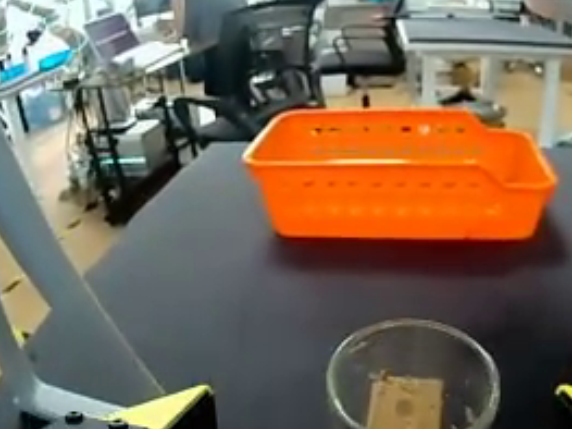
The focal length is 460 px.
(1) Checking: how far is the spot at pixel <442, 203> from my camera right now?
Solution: Approximately 15.7 inches.
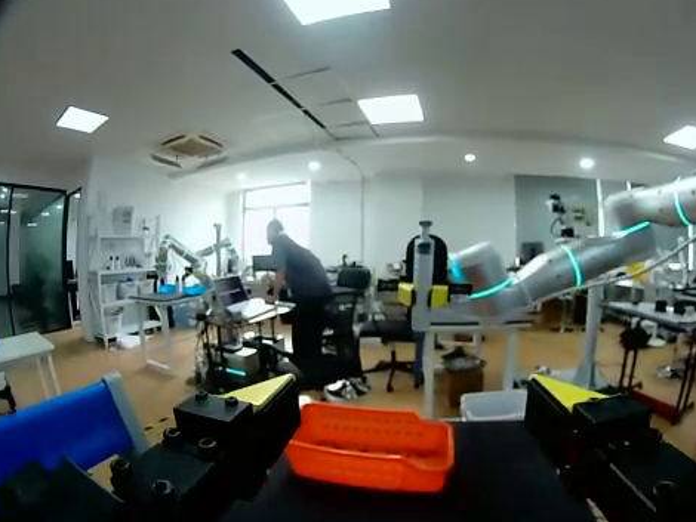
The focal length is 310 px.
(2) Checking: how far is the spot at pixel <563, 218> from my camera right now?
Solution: Approximately 72.5 inches.
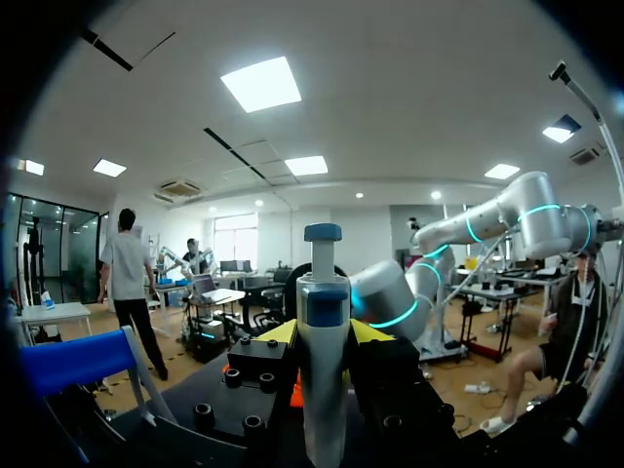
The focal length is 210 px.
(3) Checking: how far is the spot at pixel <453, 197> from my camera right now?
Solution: Approximately 171.1 inches.
